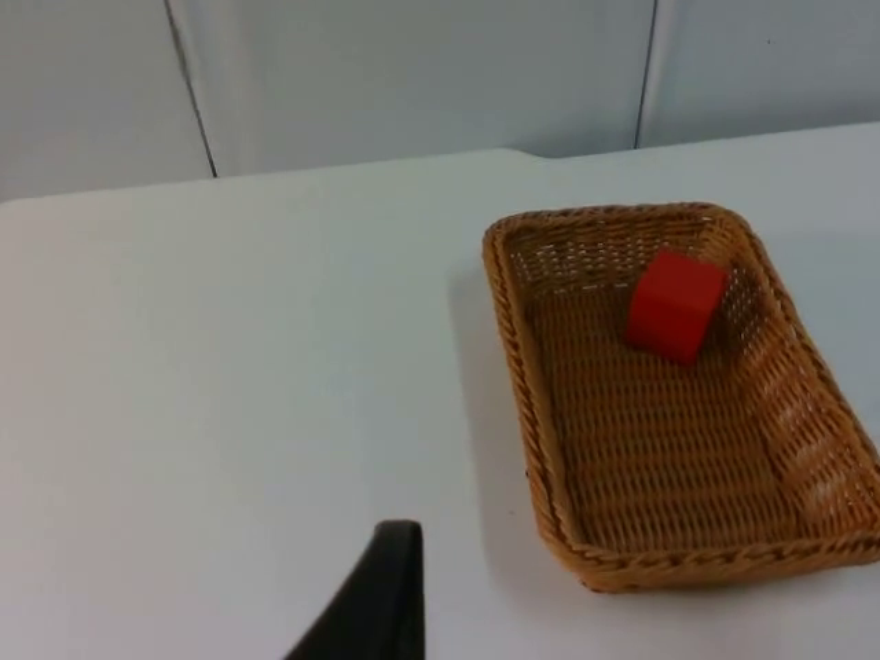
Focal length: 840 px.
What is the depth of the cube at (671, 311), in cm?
54.9
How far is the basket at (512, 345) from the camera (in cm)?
51.1
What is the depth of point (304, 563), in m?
0.483
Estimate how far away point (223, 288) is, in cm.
65.7
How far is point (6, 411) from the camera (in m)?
0.569
